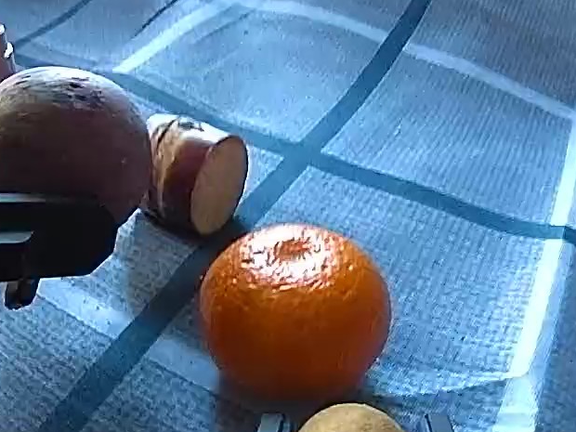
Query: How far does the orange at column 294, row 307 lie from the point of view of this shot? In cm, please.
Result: 12
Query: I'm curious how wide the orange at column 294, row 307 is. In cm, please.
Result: 4
